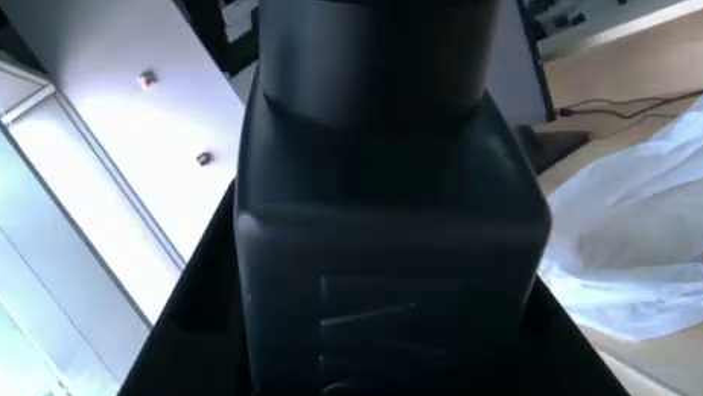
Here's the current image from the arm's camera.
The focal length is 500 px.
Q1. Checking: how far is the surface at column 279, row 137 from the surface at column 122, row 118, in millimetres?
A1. It's about 3864 millimetres.

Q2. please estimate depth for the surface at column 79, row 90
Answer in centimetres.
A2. That's 346.1 centimetres.

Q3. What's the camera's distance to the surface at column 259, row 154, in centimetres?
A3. 6.4 centimetres.

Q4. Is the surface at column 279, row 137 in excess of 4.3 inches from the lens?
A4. No.

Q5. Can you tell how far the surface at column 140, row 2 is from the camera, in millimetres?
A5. I'd say 3467 millimetres.

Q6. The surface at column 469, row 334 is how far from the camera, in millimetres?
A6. Somewhere near 68 millimetres.

